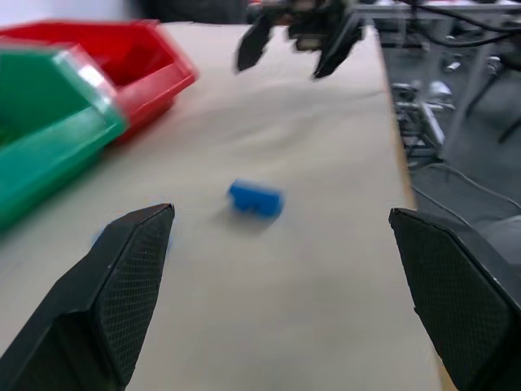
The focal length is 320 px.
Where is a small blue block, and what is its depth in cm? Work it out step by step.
Pixel: (263, 201)
Endpoints: (229, 192), (283, 206)
Apparent span = √((283 - 229)² + (206 - 192)²) = 56 px
Physical span ≈ 3.6 cm
Depth = focal length × physical span / apparent span = 320 × 3.6 / 56 = 20.6 cm
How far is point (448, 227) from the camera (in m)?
0.07
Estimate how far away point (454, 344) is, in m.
0.07
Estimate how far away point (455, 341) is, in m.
0.07
